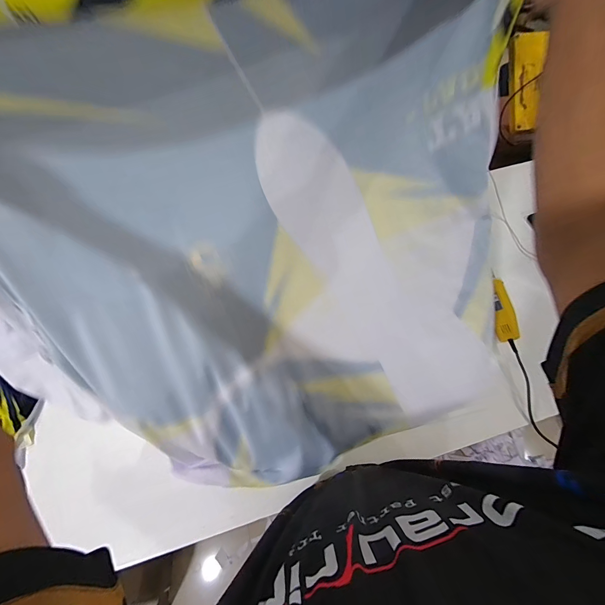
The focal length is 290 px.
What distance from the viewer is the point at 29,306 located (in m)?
0.408

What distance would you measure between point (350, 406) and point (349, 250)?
295 mm

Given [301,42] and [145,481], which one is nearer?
[301,42]

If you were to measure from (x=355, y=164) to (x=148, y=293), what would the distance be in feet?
1.229

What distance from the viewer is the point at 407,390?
0.574 meters

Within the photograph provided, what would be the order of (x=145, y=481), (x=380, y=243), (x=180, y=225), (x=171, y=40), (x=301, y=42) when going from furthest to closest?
(x=145, y=481) → (x=380, y=243) → (x=180, y=225) → (x=301, y=42) → (x=171, y=40)

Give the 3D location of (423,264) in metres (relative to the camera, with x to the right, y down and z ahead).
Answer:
(0.215, -0.067, 0.524)

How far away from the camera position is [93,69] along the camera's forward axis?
30.4 cm

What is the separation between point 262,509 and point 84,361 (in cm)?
52.8

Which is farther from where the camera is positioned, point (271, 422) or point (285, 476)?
point (285, 476)

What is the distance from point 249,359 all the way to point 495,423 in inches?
20.71

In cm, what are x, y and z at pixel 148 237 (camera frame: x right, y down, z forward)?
(-22.1, -9.3, 42.5)

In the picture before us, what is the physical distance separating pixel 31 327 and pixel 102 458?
1.278ft

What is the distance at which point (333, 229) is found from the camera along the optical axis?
493 mm

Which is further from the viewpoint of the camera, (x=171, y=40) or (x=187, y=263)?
(x=187, y=263)

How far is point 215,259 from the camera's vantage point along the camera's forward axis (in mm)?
463

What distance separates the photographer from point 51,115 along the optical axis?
0.323 metres

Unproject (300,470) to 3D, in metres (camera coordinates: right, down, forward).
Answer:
(-0.004, 0.332, 0.583)

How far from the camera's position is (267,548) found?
308 mm

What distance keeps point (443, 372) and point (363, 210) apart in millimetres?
353

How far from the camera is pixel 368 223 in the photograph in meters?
0.495

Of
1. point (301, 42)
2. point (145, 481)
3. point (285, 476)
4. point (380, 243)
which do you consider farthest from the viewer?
point (145, 481)

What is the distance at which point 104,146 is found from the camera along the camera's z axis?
1.168 feet
